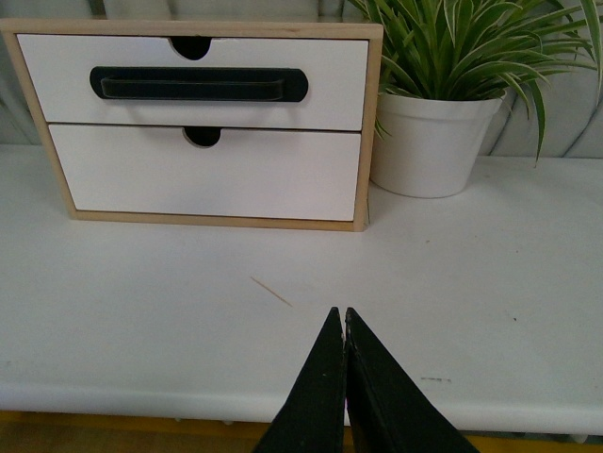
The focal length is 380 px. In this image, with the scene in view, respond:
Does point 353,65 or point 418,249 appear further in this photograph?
point 418,249

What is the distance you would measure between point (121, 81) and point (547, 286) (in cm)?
44.5

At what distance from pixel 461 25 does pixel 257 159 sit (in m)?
0.26

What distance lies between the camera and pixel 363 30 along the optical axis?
322 millimetres

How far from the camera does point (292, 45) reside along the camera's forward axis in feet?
1.08

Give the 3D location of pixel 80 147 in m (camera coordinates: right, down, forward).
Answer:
(-0.238, -0.090, 0.401)

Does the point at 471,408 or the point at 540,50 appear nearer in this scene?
the point at 471,408

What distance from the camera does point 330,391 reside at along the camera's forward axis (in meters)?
0.07

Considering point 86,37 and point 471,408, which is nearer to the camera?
point 471,408

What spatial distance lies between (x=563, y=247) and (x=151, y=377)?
17.23 inches

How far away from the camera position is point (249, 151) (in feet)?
1.28

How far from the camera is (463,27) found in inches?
15.59

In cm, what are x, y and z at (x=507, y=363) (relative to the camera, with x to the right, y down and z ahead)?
(15.4, 10.0, 27.9)

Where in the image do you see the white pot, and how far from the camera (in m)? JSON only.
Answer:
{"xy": [430, 141], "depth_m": 0.463}

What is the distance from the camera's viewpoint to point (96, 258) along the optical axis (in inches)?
15.48

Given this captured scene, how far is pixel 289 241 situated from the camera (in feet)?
1.39

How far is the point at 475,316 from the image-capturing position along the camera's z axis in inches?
12.71

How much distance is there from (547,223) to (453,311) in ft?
0.77
